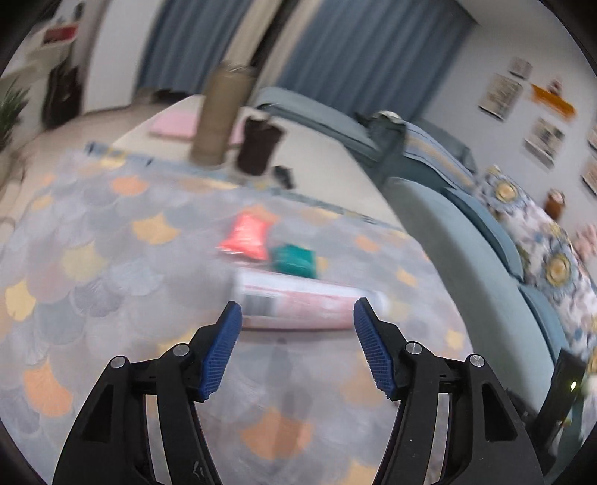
Q: Could you estimate how far the spot at pixel (413, 292) is from the camera?
A: 35.1 cm
Q: What's the camera depth reading for the spot at pixel (146, 133)?
A: 37.2 cm
Q: Which is the more distant of the spot at pixel (424, 69) and the spot at pixel (316, 121)?
A: the spot at pixel (424, 69)
Q: Give me the range from the camera to the spot at pixel (202, 376).
A: 6.2 cm
Q: i need the depth for the spot at pixel (111, 273)
A: 16.4 cm
Q: Tell me the distance from the viewpoint to the spot at pixel (356, 435).
A: 15.4 cm
